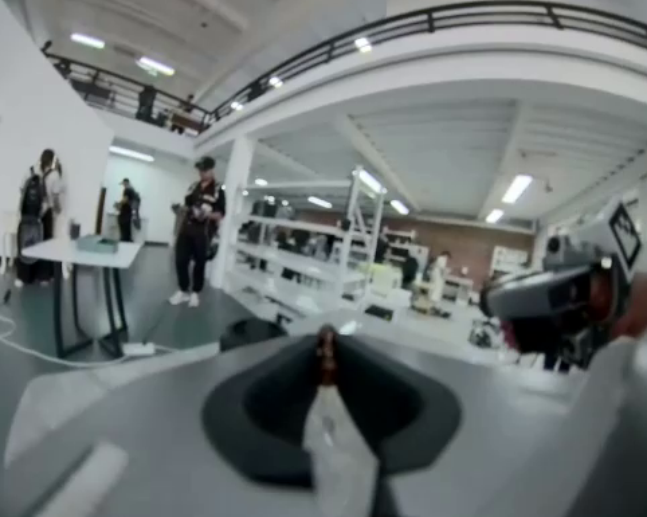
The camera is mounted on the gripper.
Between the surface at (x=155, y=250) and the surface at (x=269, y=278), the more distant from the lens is the surface at (x=155, y=250).
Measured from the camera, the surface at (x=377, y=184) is 3.75 m away.
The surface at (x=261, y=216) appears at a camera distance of 2.42 m.
